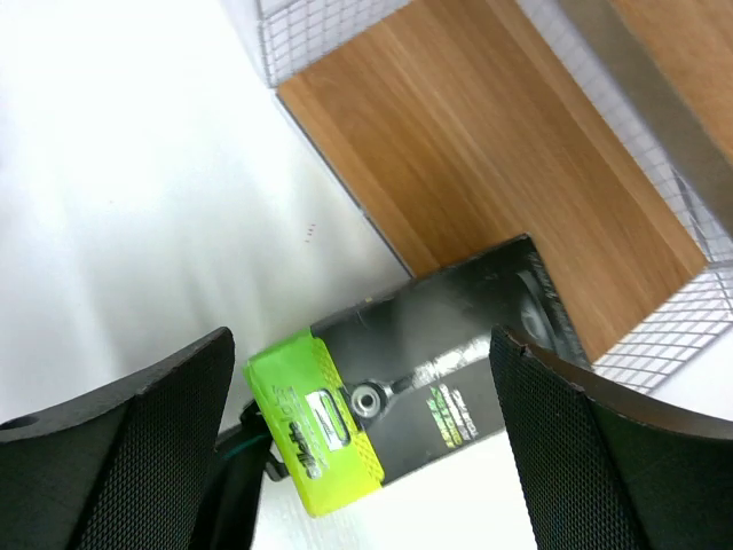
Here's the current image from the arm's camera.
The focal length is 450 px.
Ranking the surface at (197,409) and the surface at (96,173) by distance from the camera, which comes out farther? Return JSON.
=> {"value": "surface at (96,173)"}
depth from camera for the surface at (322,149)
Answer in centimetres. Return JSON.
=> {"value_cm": 31.1}
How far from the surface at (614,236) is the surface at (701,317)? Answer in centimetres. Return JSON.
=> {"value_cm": 7.7}
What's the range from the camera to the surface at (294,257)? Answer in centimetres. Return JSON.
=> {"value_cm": 31.4}
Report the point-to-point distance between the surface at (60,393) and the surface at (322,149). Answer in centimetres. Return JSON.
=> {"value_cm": 23.7}
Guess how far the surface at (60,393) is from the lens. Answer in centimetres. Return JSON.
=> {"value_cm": 28.9}
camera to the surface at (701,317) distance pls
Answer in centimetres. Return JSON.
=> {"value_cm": 29.1}
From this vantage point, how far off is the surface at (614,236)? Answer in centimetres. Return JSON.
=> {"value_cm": 32.7}
